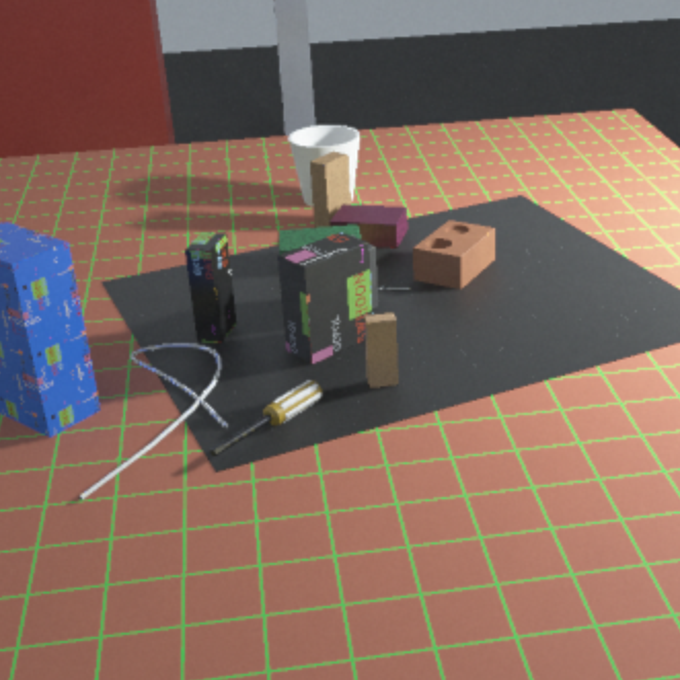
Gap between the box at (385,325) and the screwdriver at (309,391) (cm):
4
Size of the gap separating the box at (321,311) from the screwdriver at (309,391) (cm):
6
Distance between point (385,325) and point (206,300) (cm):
19
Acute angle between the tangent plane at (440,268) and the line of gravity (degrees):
0
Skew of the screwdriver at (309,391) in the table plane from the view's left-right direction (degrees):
49
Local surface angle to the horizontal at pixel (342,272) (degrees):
90
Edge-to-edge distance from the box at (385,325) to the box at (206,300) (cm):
16
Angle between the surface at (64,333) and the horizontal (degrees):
90
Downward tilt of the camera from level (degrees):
27
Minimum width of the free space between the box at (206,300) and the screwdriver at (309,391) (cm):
13
